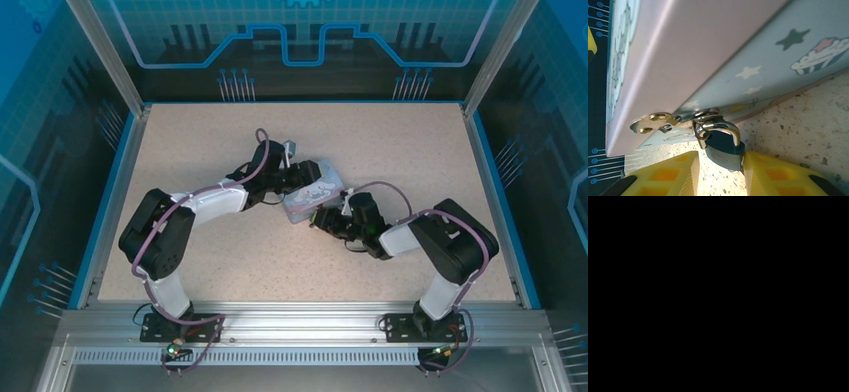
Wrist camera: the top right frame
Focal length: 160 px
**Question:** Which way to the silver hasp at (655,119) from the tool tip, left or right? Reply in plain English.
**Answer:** With the gripper as reference, the silver hasp at (655,119) sits to the left.

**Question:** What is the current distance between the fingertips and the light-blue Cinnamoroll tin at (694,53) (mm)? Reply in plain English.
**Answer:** Straight-line range from the fingertips to the light-blue Cinnamoroll tin at (694,53): 73 millimetres.

